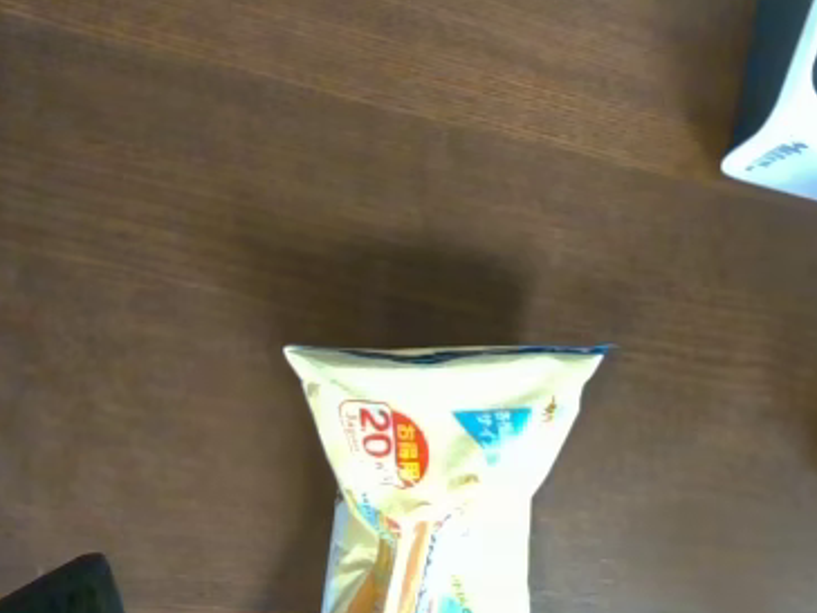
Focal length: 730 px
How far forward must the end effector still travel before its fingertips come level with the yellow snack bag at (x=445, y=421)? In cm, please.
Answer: 17
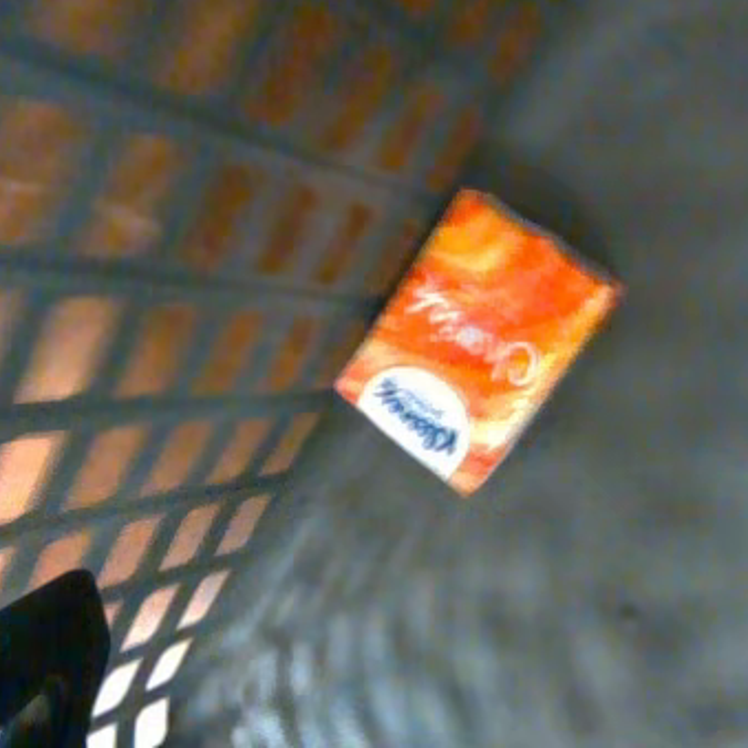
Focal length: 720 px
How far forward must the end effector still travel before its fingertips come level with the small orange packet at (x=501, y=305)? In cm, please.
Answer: 12
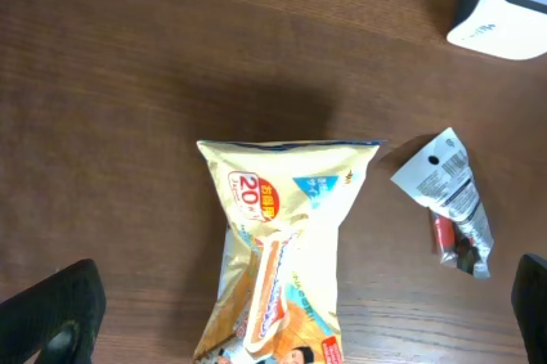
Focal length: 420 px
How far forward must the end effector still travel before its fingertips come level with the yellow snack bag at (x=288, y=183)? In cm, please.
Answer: 17
